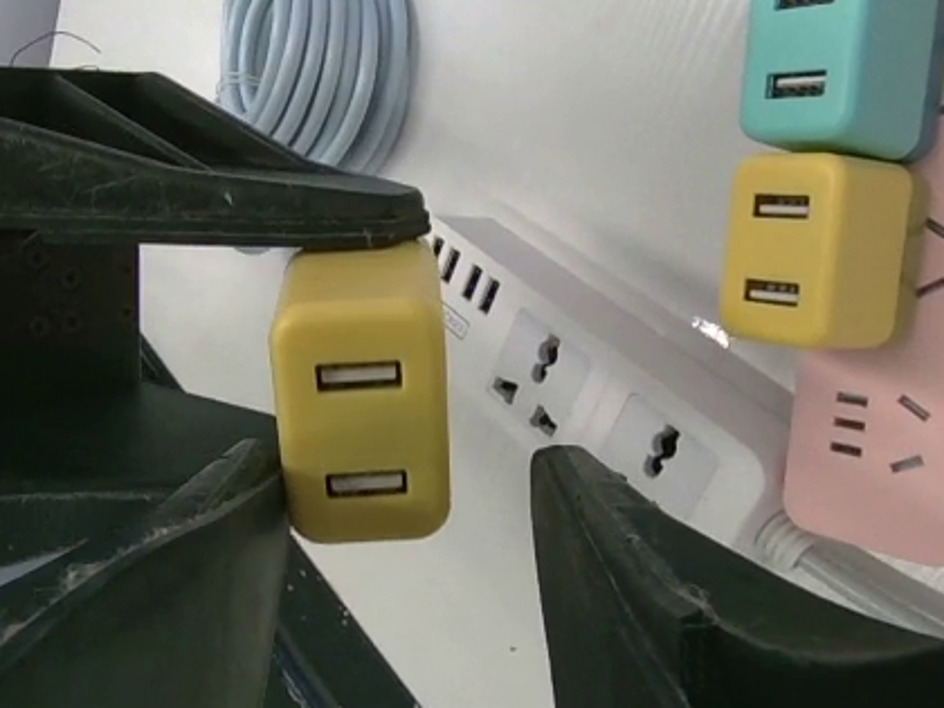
**Question:** Counting pixel columns from the left edge, does the pink power strip sit in a lower-numbered column than the yellow USB plug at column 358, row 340?
**Answer:** no

**Question:** Which has fewer pixel columns between it and the image's left edge: the yellow USB plug or the pink power strip?
**Answer:** the yellow USB plug

**Question:** If the yellow USB plug and the pink power strip swapped places, would the yellow USB plug look smaller to the camera afterward?
**Answer:** yes

